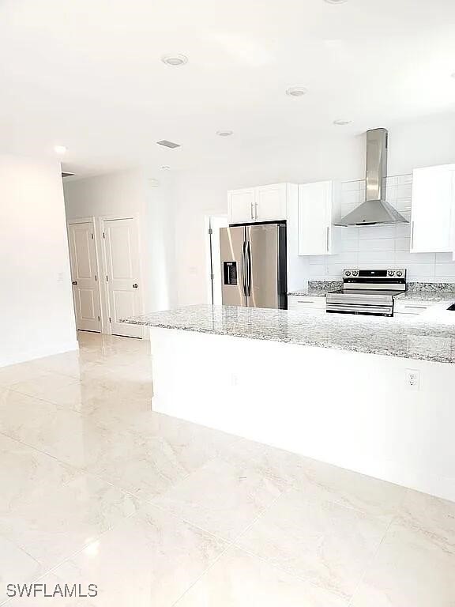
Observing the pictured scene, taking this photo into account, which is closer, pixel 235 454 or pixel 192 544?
pixel 192 544

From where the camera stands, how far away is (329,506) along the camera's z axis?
2.24m

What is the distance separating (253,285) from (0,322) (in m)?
3.20

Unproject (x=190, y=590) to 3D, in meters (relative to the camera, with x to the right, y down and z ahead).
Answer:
(-0.15, 1.19, 1.71)

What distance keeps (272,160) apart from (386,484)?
14.5 ft

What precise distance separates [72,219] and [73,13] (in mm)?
5298

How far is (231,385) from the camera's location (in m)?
3.12

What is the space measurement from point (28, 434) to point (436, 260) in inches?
173

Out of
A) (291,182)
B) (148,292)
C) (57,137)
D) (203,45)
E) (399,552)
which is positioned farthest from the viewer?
(148,292)

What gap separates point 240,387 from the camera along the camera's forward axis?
3080mm

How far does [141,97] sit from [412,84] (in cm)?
224

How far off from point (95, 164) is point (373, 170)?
3.76 meters

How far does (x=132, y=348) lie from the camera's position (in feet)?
19.7

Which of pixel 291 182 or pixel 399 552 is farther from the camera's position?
pixel 291 182

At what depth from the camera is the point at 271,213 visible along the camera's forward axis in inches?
203

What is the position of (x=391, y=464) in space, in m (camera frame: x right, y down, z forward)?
(0.97, 0.95, 2.45)

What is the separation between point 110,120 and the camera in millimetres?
4023

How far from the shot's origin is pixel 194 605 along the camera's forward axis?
1637mm

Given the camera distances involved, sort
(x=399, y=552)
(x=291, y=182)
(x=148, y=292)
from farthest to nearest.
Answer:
(x=148, y=292)
(x=291, y=182)
(x=399, y=552)

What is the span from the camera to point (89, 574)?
1805 mm

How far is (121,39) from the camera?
8.34 ft

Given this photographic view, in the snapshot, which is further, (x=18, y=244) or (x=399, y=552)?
(x=18, y=244)

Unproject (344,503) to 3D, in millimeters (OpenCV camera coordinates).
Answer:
(641, 1094, 2258)
